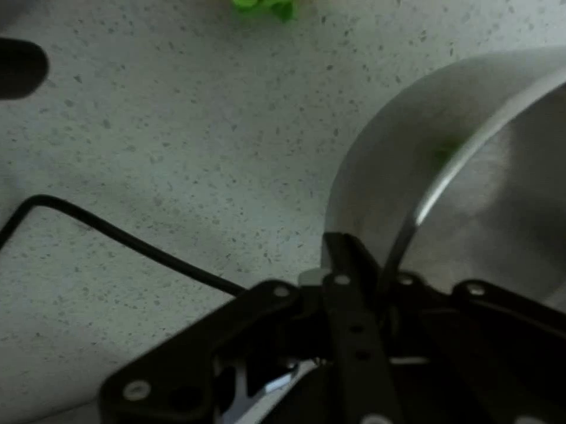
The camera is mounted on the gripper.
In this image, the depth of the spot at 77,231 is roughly 0.269 m.
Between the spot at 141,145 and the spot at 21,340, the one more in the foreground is the spot at 141,145.
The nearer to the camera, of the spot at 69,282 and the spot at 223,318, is the spot at 223,318.
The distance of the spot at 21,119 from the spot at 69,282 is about 0.108 m.
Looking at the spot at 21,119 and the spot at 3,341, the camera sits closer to the spot at 21,119.
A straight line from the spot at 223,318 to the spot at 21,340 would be 0.266 m long.
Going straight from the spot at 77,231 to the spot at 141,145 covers 0.072 m.
